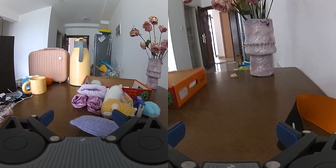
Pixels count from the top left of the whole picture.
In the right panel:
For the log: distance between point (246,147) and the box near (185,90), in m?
Roughly 0.287 meters.
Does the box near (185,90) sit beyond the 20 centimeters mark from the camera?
Yep
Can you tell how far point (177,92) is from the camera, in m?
That's 0.370 meters.
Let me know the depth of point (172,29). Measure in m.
That's 2.674 meters.
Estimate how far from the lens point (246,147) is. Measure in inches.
The depth is 9.0 inches.
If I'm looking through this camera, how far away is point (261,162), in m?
Roughly 0.197 meters from the viewpoint.
